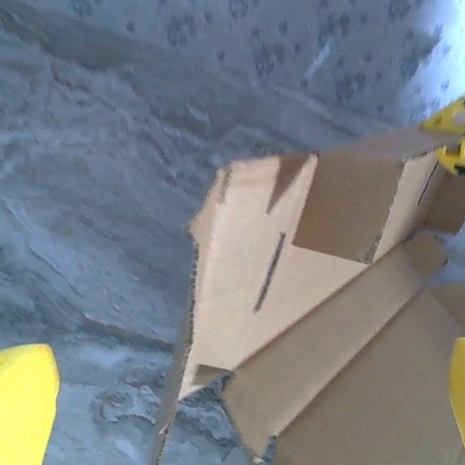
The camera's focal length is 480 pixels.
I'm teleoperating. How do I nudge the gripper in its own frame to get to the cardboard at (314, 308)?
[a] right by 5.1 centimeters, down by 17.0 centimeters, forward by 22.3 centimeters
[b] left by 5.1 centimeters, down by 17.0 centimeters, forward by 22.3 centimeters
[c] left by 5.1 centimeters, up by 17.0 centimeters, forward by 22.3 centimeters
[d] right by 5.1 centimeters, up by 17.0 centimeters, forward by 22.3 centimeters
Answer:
a
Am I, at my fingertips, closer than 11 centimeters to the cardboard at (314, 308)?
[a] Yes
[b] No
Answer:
b
